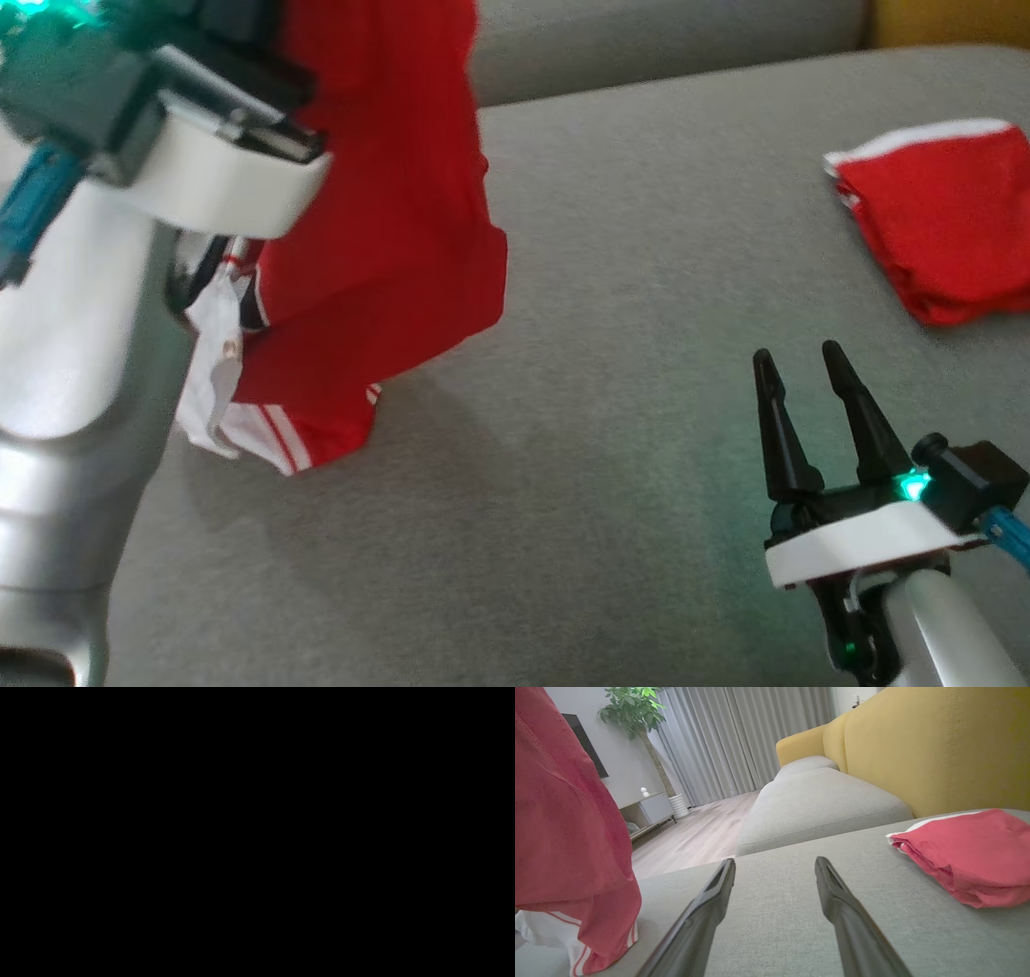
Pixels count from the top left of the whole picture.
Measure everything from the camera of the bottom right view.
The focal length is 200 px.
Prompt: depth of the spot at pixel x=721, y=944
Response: Depth: 22.7 centimetres.

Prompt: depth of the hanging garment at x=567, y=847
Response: Depth: 20.9 centimetres.

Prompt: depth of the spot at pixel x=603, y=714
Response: Depth: 238.6 centimetres.

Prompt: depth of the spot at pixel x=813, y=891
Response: Depth: 26.3 centimetres.

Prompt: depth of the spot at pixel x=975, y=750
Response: Depth: 40.6 centimetres.

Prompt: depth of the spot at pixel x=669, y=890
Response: Depth: 38.9 centimetres.

